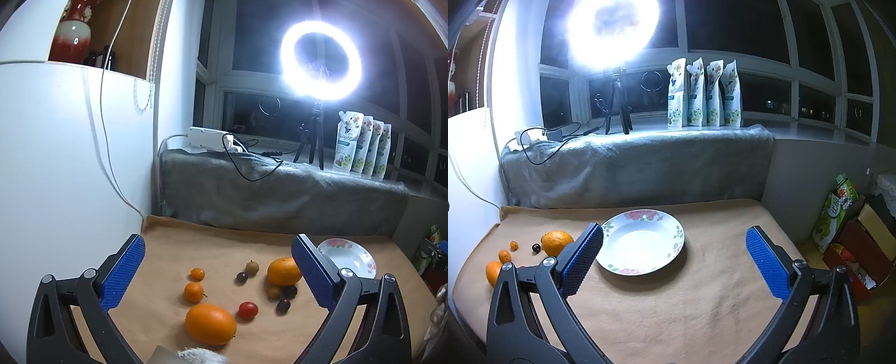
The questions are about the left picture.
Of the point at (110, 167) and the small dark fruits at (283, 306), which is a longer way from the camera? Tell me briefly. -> The point at (110, 167), by depth.
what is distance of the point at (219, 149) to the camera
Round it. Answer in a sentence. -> That's 44 cm.
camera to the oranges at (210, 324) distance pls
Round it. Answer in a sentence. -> The camera is 18 cm from the oranges at (210, 324).
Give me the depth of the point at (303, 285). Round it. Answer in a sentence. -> I'd say 30 cm.
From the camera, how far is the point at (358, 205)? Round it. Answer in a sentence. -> I'd estimate 40 cm.
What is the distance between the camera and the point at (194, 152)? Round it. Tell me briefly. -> Roughly 46 cm from the viewpoint.
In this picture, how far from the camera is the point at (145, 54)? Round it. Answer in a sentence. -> The depth is 33 cm.
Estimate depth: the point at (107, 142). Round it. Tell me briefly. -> About 27 cm.
